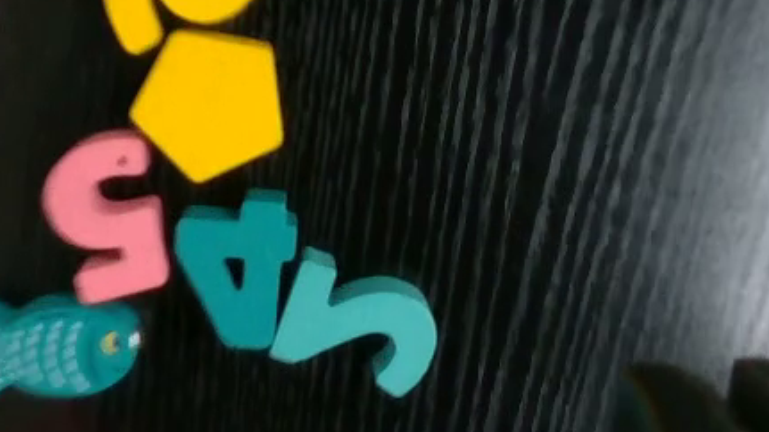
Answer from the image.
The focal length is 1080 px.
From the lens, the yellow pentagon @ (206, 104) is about 242 mm away.
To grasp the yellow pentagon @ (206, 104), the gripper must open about 33 mm.
